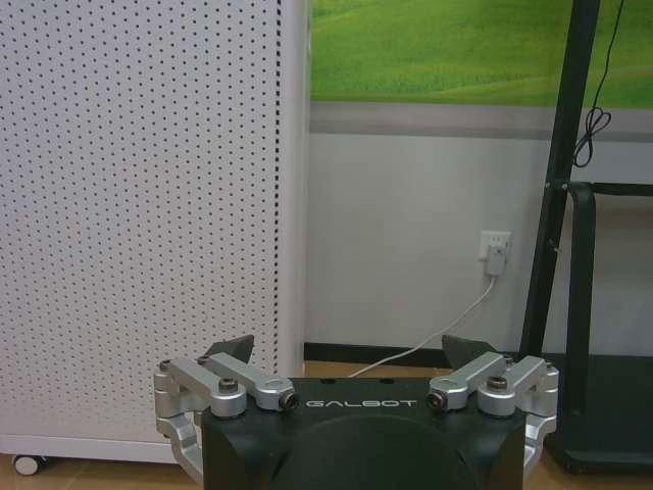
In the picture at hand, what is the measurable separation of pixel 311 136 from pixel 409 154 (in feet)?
0.902

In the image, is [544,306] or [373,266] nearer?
[544,306]

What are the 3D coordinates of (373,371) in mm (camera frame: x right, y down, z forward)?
(135, 353, 1182)

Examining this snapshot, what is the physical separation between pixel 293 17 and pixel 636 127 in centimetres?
99.1

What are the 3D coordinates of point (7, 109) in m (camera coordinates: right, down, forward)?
(-0.493, -0.218, 0.611)

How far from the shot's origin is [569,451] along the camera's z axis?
0.784 meters

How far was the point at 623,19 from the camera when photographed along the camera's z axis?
0.999m

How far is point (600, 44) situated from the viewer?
1012 mm

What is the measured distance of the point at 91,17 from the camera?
57.5 cm

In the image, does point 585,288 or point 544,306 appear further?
point 544,306

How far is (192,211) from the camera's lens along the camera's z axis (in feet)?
2.086

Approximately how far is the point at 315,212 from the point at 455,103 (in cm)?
48.0

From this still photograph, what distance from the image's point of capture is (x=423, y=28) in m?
1.029

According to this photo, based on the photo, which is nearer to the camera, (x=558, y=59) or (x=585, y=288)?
(x=585, y=288)

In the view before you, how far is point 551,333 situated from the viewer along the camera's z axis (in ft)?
3.948

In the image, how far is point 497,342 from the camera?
1219mm

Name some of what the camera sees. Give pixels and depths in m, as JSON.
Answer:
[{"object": "wall socket", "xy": [495, 249], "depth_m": 1.128}]

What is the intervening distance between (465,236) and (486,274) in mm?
130
